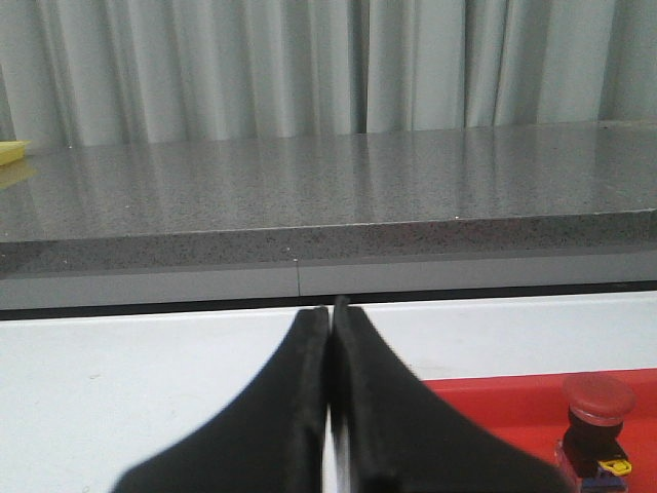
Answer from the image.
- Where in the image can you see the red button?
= x=598, y=423
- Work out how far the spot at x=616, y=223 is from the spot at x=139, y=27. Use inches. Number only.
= 37.5
